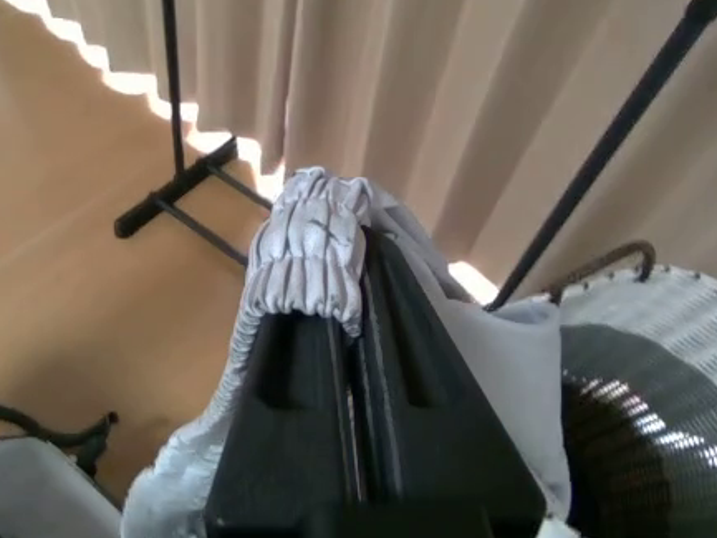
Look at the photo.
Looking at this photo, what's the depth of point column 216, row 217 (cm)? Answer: 115.8
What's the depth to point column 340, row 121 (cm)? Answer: 106.7
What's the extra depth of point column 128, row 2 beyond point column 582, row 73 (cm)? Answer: 38.1
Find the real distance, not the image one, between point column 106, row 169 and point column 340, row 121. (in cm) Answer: 55.4
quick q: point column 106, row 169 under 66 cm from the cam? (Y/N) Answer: N
